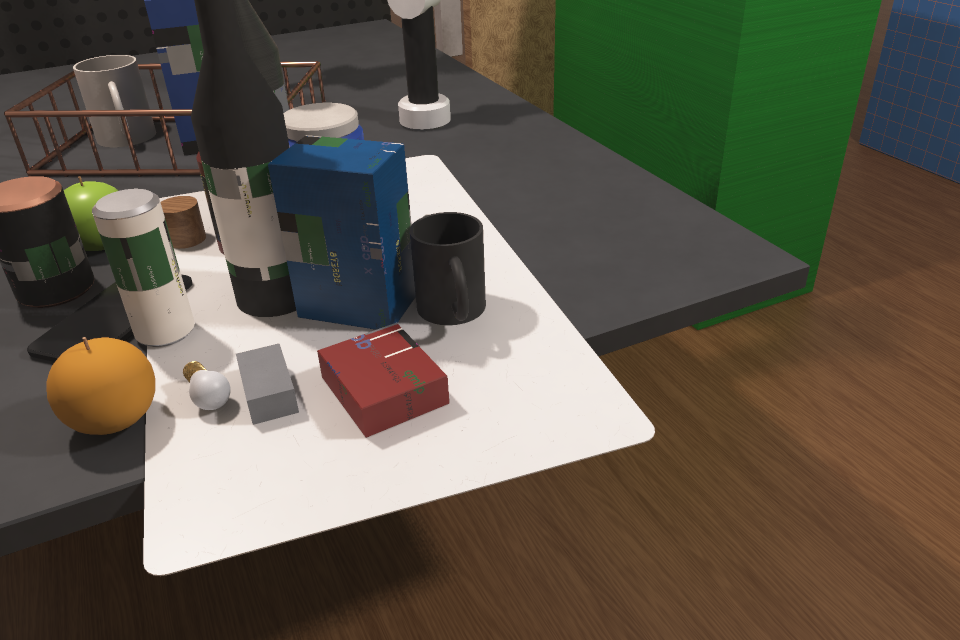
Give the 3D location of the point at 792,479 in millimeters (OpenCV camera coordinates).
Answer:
(545, 278, 1368)

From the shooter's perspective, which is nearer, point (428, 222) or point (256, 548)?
point (256, 548)

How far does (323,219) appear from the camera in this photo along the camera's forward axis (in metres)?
0.67

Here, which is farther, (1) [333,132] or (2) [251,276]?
(1) [333,132]

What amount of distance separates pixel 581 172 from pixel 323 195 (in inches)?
17.34

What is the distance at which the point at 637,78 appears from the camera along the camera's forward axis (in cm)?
169.6

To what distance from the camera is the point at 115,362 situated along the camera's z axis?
1.906 ft

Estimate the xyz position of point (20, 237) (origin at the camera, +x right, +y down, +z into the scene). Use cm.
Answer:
(-42.4, -7.6, 72.5)

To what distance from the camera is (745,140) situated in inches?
59.94

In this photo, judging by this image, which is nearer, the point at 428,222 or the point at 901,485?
the point at 428,222

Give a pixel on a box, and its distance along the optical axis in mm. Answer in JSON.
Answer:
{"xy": [383, 378], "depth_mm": 610}

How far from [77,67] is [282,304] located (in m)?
0.63

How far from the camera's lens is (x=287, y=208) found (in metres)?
0.67

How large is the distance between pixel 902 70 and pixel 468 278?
2.25 metres

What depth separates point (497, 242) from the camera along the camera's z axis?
33.42 inches

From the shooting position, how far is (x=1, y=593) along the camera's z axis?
1.23 m

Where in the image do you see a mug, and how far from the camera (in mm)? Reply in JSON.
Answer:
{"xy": [114, 96], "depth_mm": 1063}

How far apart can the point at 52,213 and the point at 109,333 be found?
0.428 feet

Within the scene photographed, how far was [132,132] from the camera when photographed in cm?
112.6
